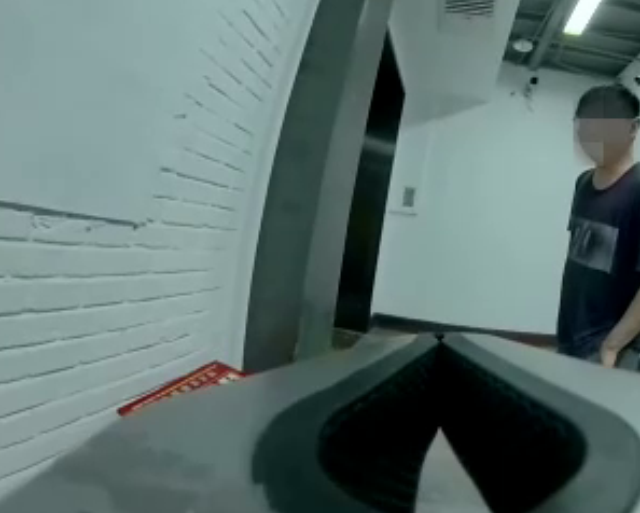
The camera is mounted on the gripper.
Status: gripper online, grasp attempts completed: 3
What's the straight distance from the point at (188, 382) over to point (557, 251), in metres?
3.42 meters

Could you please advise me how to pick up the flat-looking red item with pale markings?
Gently, by its edges.

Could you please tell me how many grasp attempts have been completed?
3 grasp attempts.

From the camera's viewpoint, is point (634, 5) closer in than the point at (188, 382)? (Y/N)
N

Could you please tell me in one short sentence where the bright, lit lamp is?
The lit lamp is on the ceiling.

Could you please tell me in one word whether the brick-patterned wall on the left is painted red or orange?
White.

